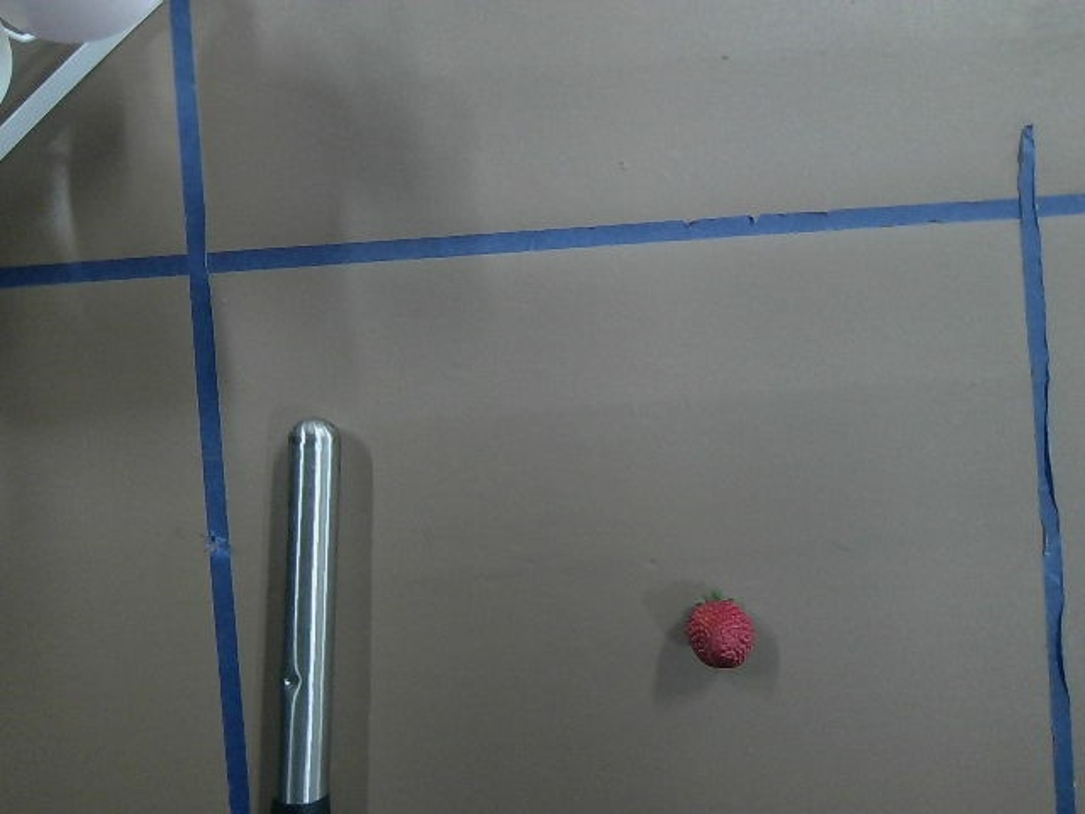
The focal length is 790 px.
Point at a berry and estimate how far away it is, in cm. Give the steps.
Location: (721, 631)
Edge pixels: (695, 608), (745, 658)
Size in pixels = sqrt((745 - 695)^2 + (658 - 608)^2) = 71 px
Real size ≈ 3.1 cm
Depth = focal length * real size / size in pixels = 790 * 3.1 / 71 = 34.5 cm
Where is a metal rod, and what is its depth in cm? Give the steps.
Location: (314, 440)
Edge pixels: (287, 611), (333, 613)
Size in pixels = sqrt((333 - 287)^2 + (613 - 611)^2) = 46 px
Real size ≈ 2.0 cm
Depth = focal length * real size / size in pixels = 790 * 2.0 / 46 = 34.3 cm
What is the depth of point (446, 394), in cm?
37.6
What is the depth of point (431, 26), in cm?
37.4
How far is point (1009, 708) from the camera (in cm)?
37.9
